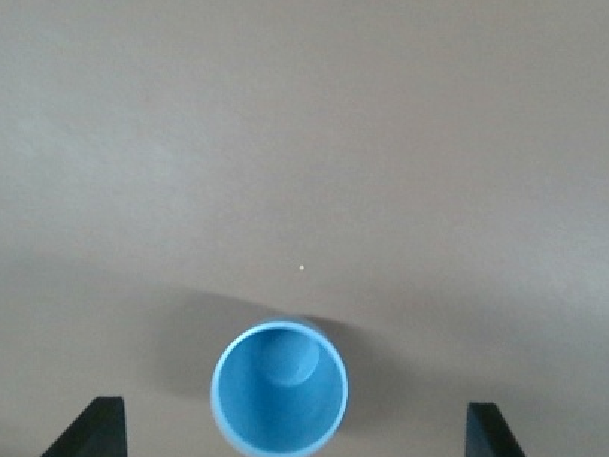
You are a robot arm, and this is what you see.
Estimate how far from the lens point 454,269 is.
Answer: approximately 444 mm
So how far is point 454,269 from point 139,112?
Answer: approximately 270 mm
I want to know how far point 444,233 is from the camera.
Answer: approximately 444 mm
Compute the depth of point 397,23 in camera coordinates.
Answer: approximately 444 mm
Is point 358,338 less than 800 mm from the camera? Write 1 for yes and 0 for no.
Answer: 1
I'd like to know the distance between point 29,212 and point 532,227.
Answer: approximately 386 mm
